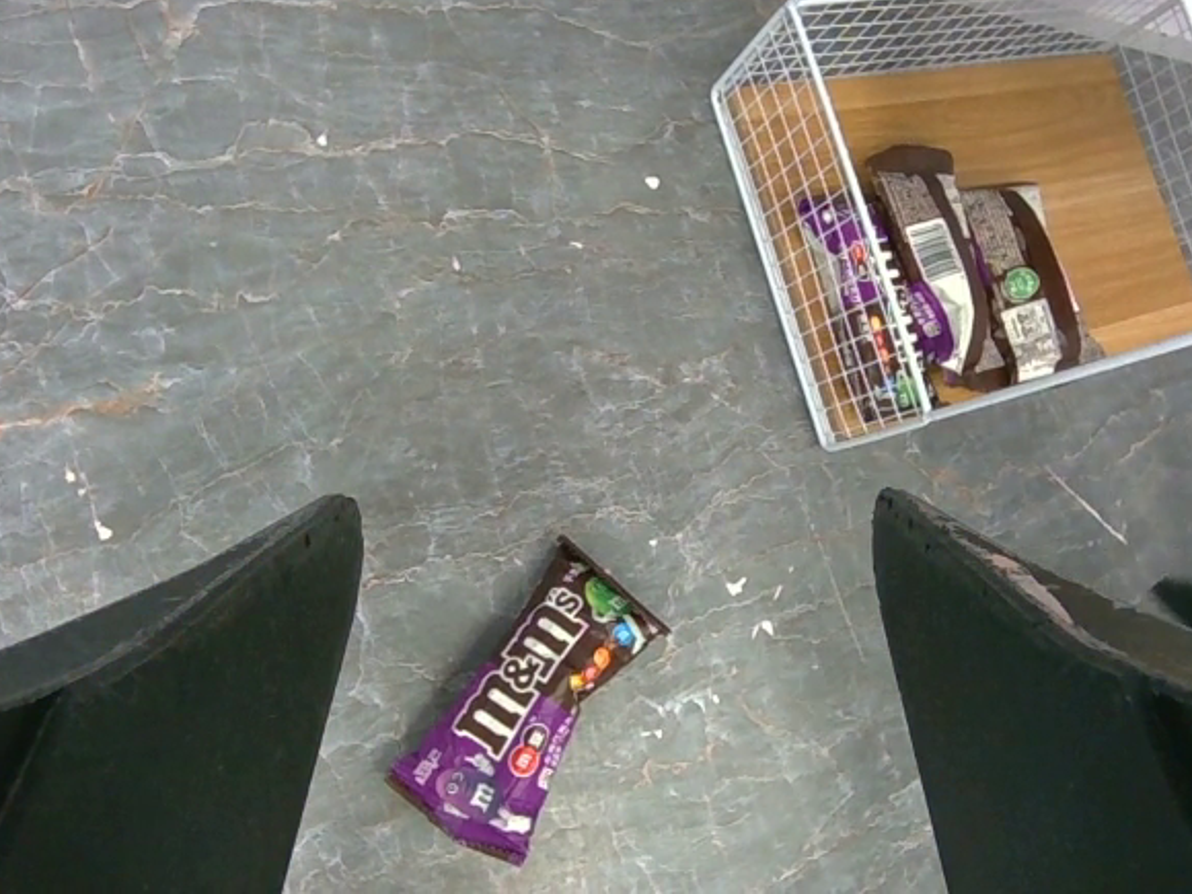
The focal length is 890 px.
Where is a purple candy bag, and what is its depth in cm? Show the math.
Pixel: (473, 775)
Edge pixels: (444, 832), (623, 588)
Size in the image = sqrt((623 - 444)^2 + (832 - 588)^2) = 303 px
Physical size: about 11.5 cm
Depth = focal length * physical size / size in the image = 890 * 11.5 / 303 = 33.8 cm
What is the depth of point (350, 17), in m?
0.409
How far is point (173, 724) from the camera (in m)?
0.087
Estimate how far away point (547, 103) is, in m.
0.436
